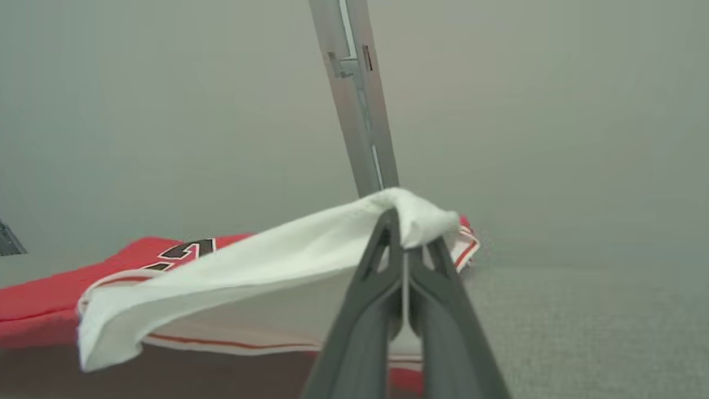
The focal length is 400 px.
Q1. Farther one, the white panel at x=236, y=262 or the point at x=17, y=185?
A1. The point at x=17, y=185.

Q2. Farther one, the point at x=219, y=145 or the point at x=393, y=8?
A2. The point at x=219, y=145.

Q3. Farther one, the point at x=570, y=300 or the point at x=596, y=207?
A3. The point at x=596, y=207.

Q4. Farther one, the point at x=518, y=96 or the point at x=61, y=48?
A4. The point at x=61, y=48.

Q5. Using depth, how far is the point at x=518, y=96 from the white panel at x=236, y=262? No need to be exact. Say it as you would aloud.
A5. Four hundred seventy-three millimetres.

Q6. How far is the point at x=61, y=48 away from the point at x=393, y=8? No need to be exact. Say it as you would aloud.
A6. Five hundred fifty-five millimetres.

